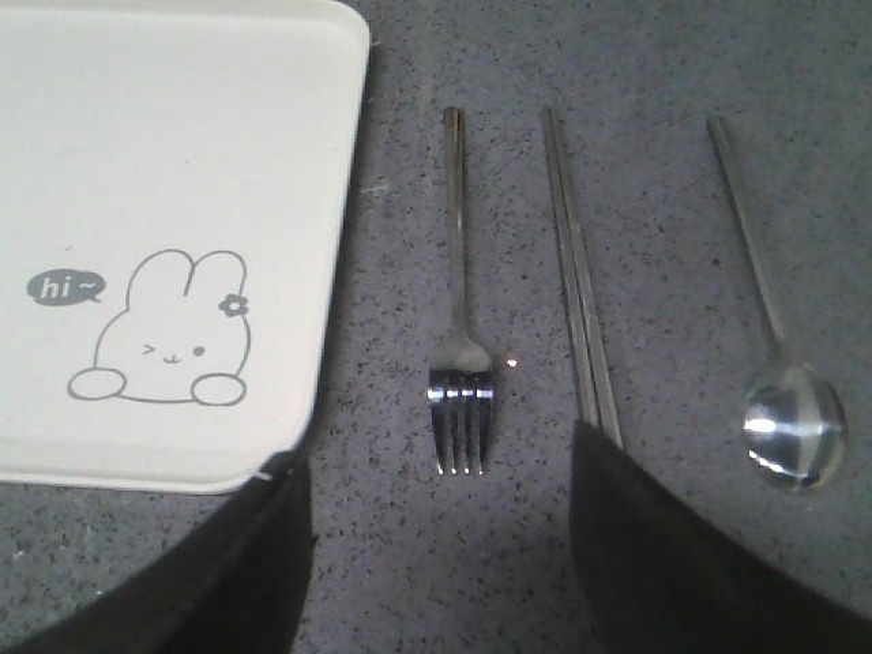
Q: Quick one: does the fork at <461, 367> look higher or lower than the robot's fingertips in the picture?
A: higher
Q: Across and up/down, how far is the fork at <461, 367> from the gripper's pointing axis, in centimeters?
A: 0.7 right; 3.9 down
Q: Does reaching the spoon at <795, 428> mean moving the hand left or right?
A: right
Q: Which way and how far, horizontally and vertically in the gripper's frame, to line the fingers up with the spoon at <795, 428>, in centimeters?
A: 13.0 right; 5.8 down
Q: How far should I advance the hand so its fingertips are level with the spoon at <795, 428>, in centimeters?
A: 12.2
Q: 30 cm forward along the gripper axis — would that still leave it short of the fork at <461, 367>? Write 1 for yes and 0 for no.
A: 0
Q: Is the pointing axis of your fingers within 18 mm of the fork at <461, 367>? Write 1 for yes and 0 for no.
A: 0
